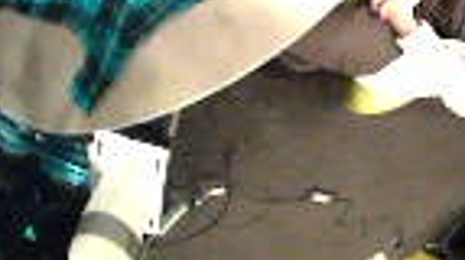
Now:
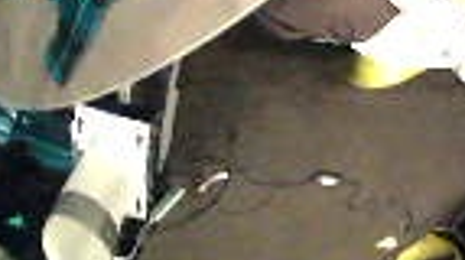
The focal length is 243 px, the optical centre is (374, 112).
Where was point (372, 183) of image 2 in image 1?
[364, 201]
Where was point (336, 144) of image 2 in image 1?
[330, 164]
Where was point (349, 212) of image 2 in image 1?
[341, 229]
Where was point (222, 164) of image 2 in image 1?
[219, 180]
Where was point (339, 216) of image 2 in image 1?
[332, 233]
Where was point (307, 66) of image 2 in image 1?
[303, 90]
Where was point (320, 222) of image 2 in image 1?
[312, 239]
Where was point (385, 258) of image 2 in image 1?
out of view
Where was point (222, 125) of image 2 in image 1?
[220, 142]
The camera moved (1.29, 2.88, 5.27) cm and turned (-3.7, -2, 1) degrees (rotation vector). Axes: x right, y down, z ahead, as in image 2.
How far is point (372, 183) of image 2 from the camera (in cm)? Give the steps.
Match in image 1: (364, 201)
Lens distortion: small
Without the rotation = (364, 201) rotated by (3.7, 2, -1) degrees = (374, 184)
Shift in x = 374 - 372 = 2 px, too small to triangulate
Depth ≈ 156.4 cm
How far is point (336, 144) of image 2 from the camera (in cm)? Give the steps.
Match in image 1: (330, 164)
Lens distortion: small
Without the rotation = (330, 164) rotated by (3.7, 2, -1) degrees = (340, 148)
Shift in x = 340 - 336 = 4 px, too small to triangulate
Depth ≈ 130.2 cm
